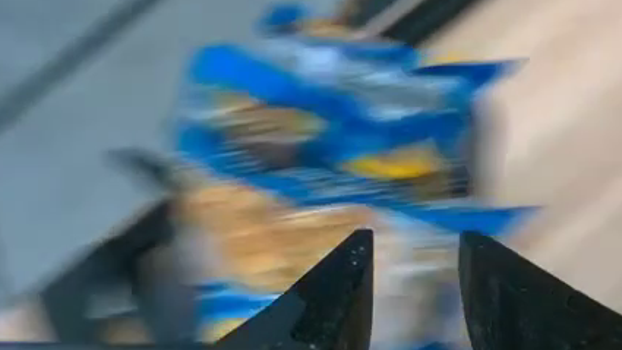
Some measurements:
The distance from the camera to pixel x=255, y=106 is 18.1cm.
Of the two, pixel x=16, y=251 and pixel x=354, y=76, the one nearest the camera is pixel x=354, y=76.
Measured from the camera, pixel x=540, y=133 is 26.8cm away.
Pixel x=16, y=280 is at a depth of 141.7cm.
